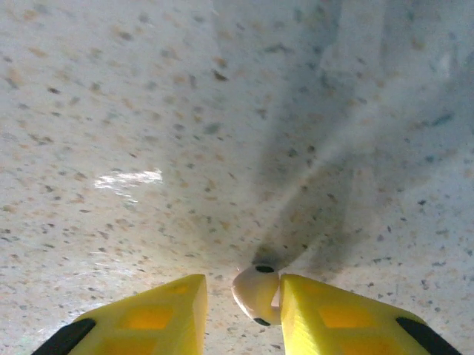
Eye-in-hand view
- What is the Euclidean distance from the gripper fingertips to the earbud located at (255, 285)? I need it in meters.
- 0.005 meters from the fingertips.
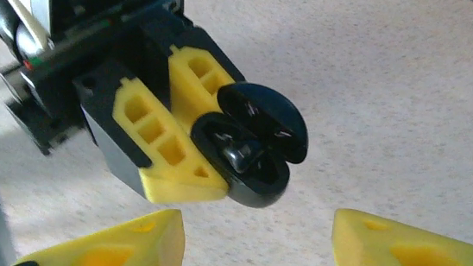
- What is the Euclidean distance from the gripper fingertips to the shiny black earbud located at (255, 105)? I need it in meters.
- 0.060 meters from the fingertips.
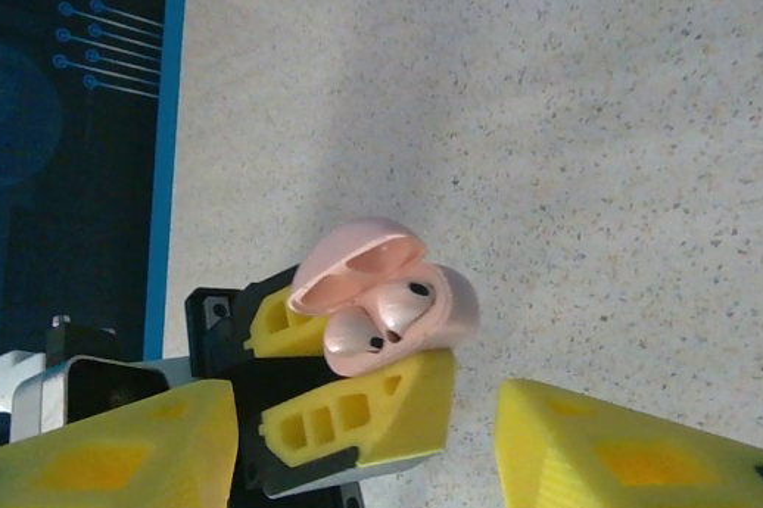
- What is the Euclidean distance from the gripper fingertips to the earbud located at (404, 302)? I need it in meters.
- 0.063 meters from the fingertips.
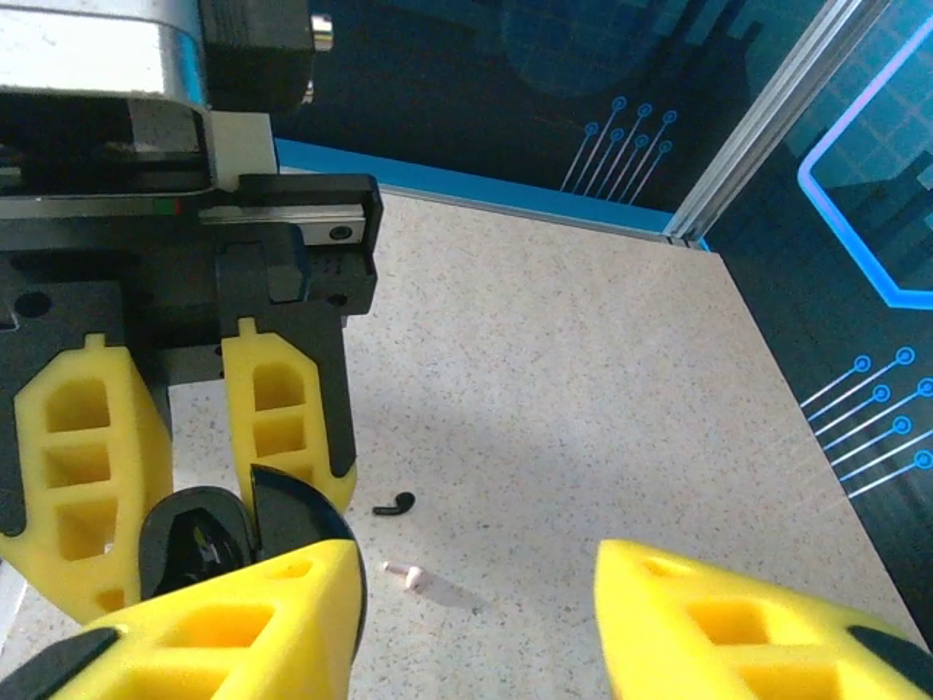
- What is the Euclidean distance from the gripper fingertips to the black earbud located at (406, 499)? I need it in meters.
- 0.350 meters from the fingertips.
